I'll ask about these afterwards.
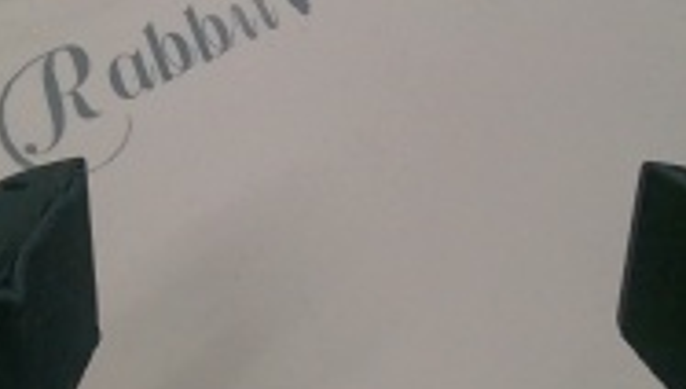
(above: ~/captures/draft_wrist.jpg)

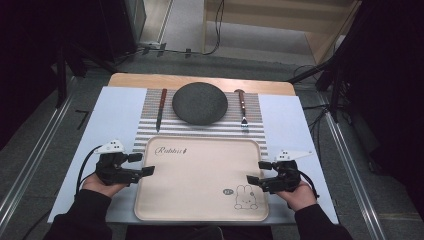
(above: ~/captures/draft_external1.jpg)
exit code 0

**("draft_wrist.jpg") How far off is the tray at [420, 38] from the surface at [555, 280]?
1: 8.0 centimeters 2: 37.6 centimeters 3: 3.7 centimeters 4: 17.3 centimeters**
1

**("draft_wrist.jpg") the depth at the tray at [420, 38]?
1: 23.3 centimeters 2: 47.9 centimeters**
1

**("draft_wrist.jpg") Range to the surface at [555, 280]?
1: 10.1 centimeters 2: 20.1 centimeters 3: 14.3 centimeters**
2

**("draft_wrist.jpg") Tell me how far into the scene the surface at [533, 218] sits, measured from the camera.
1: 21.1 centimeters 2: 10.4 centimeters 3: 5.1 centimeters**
1

